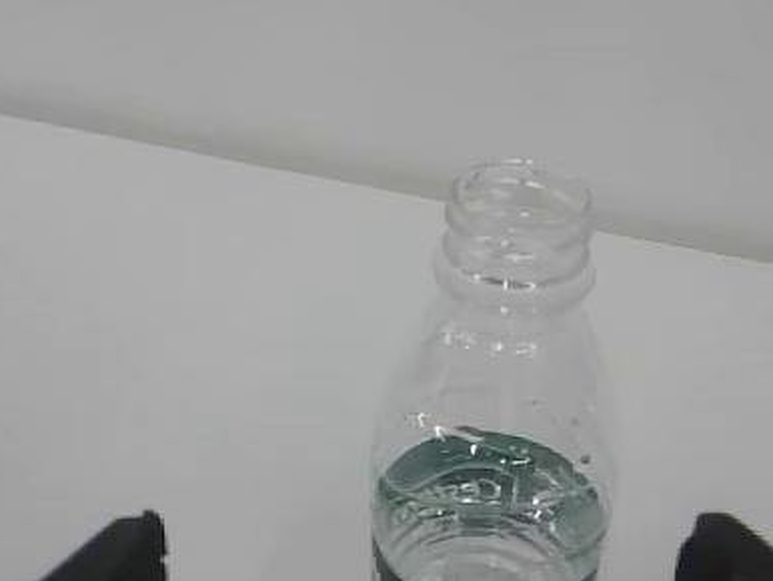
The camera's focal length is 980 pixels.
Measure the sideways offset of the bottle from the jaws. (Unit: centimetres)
2.0 centimetres right

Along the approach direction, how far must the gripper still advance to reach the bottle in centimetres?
9.0 centimetres

